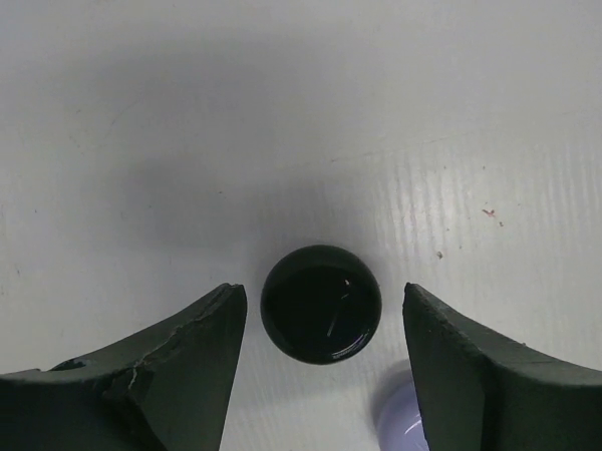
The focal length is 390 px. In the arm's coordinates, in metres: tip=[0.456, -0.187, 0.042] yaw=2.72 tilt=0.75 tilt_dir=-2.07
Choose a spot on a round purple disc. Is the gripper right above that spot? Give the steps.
Round purple disc: pixel (399, 430)
Where the gripper would land: (321, 291)
Gap right in the image ≈ 0.033 m
Gap up in the image ≈ -0.062 m
Image right, in the arm's axes = (cos(yaw), sin(yaw)) = (cos(2.72), sin(2.72)) = (-0.912, 0.409)
Image up, in the arm's axes = (-sin(yaw), cos(yaw)) = (-0.409, -0.912)
Move = gap right · image right + gap up · image up = 0.033 · (-0.912, 0.409) + (-0.062) · (-0.409, -0.912) = (-0.005, 0.070) m
New position = tip + move = (0.456, -0.187) + (-0.005, 0.070) = (0.451, -0.117) m
Length of the move = √((-0.005)² + 0.070²) = 0.070 m
Lined up (within 0.02 m)? 0.070 ≥ 0.02, so no
